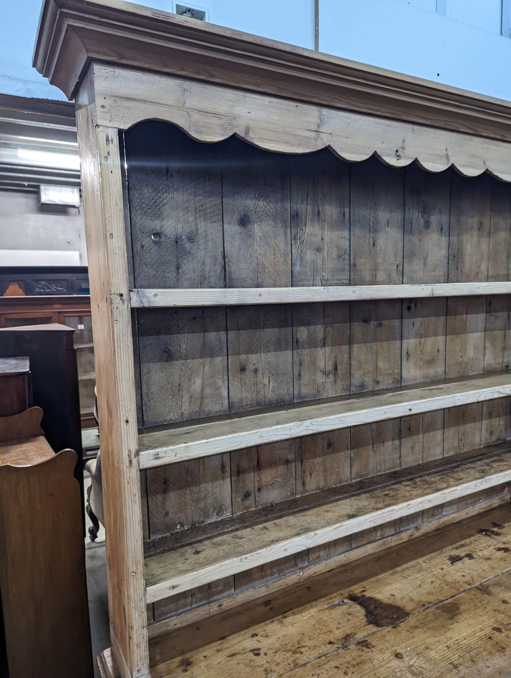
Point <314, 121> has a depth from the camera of 165.7 centimeters.
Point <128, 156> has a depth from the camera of 171.0 centimeters.
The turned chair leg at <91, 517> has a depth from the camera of 275.5 centimeters.
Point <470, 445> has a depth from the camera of 257.0 centimeters.
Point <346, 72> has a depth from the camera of 160.8 centimeters.
